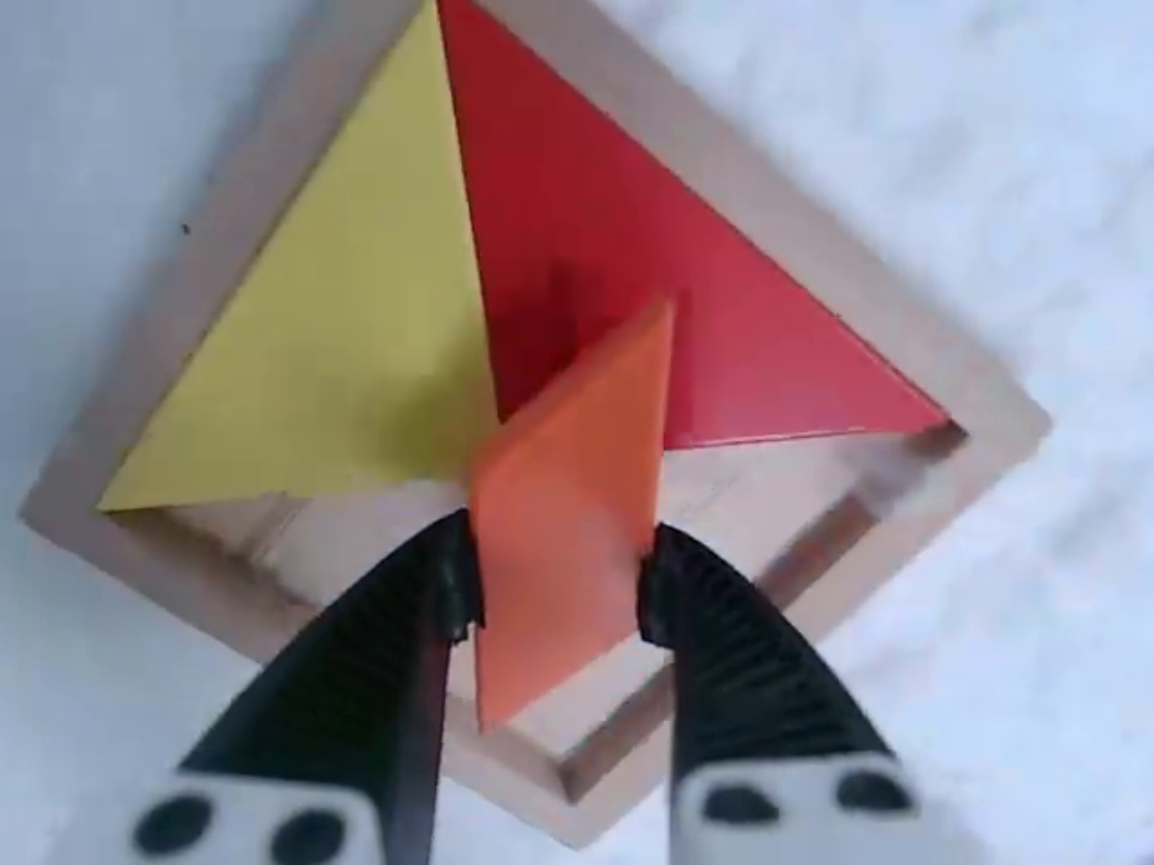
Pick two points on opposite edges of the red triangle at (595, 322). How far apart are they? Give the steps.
Real size ≈ 3.9 cm
Endpoints: (529, 399), (702, 201)
Size in the image = √((702 − 529)² + (399 − 201)²) = 263 px
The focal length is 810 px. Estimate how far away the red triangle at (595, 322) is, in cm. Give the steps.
Distance = focal length × real size ÷ size in the image = 810 × 3.9 ÷ 263 = 12.0 cm
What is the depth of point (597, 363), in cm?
11.1
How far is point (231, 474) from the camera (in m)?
0.131
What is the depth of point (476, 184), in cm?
11.2
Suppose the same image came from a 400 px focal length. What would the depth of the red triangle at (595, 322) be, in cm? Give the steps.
Distance = focal length × real size ÷ size in the image = 400 × 3.9 ÷ 263 = 5.9 cm
